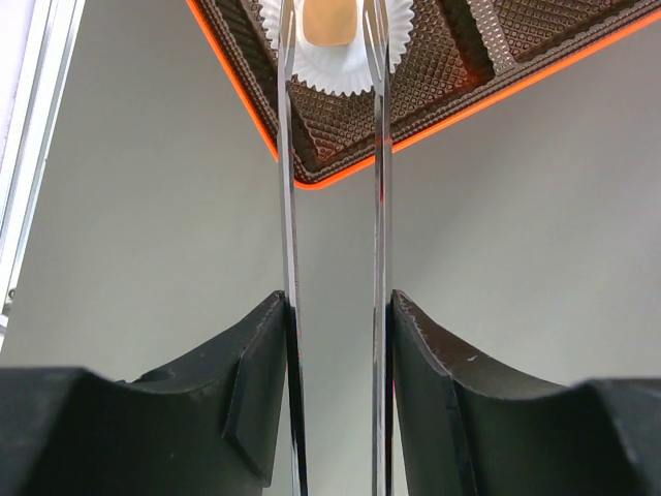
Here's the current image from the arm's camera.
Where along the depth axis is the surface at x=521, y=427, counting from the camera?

47 mm

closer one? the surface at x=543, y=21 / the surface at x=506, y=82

The surface at x=506, y=82

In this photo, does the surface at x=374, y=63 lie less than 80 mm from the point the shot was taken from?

No

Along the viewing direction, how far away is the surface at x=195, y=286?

278 mm

